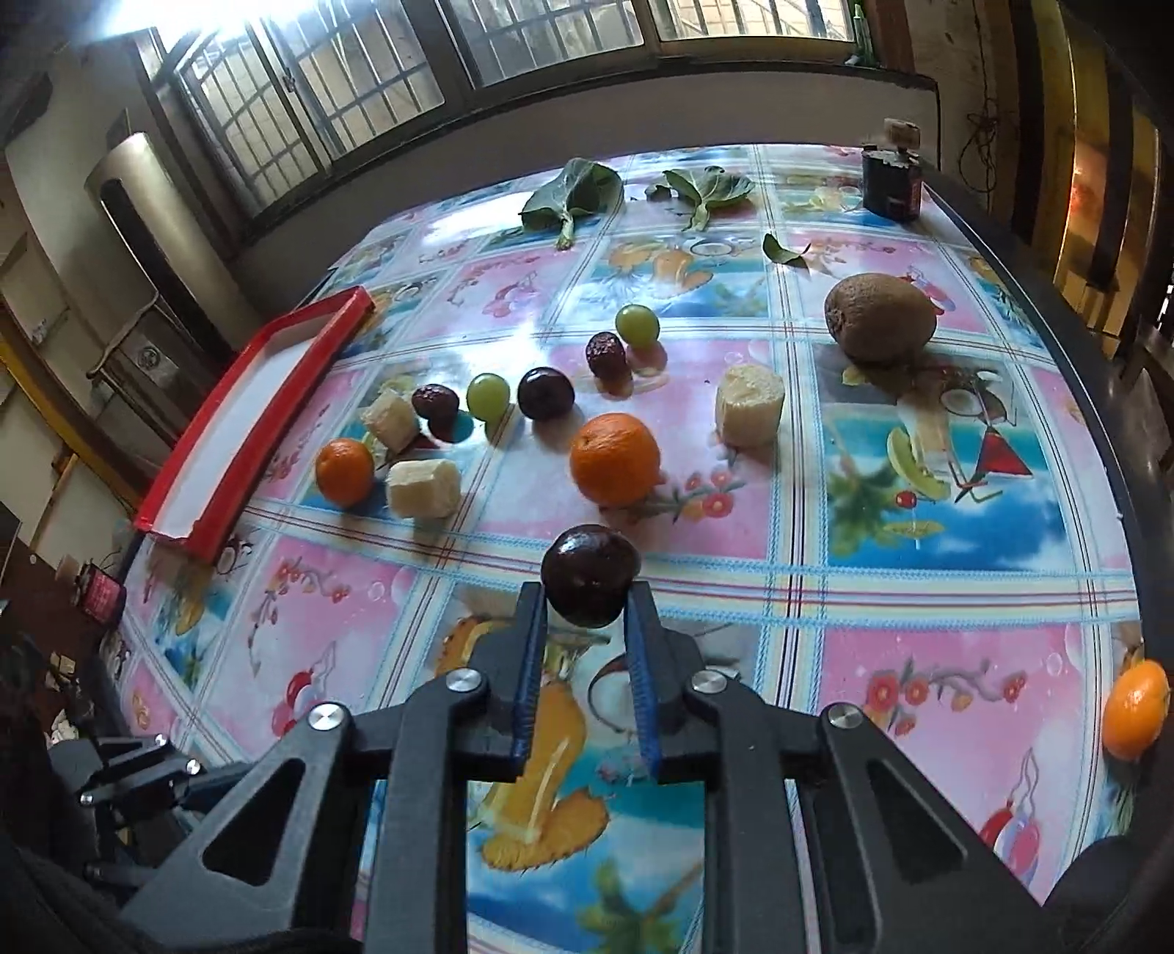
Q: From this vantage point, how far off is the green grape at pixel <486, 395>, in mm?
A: About 224 millimetres.
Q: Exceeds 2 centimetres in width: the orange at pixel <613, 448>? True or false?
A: true
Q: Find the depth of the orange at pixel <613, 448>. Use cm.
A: Close to 15.7 centimetres.
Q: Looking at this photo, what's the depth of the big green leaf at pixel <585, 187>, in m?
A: It's roughly 0.377 metres from the lens.
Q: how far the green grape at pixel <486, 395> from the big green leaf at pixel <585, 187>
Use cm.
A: I'd say 29.6 centimetres.
